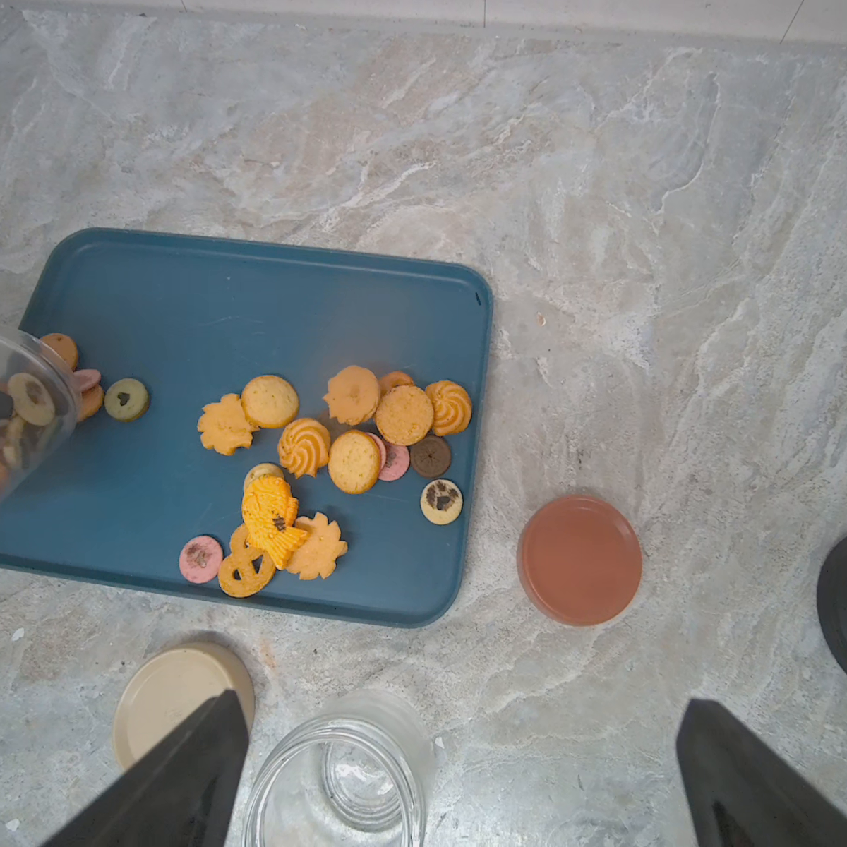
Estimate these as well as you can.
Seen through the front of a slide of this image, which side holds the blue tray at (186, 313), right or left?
left

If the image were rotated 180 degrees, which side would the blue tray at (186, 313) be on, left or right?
right

